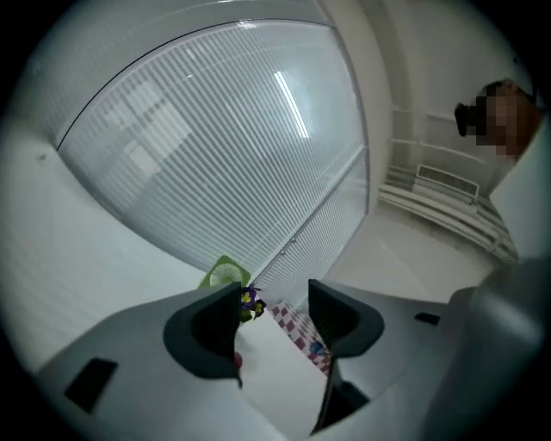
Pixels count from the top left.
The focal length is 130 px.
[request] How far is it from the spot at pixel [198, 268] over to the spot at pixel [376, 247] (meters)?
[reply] 2.050 meters
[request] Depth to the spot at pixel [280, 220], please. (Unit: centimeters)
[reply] 69.5 centimeters
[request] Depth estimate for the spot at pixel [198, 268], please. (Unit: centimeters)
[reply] 50.6 centimeters
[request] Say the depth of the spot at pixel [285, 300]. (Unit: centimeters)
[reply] 115.4 centimeters
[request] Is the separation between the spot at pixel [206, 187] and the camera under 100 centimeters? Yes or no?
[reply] Yes
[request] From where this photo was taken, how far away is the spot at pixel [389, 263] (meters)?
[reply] 1.353 meters
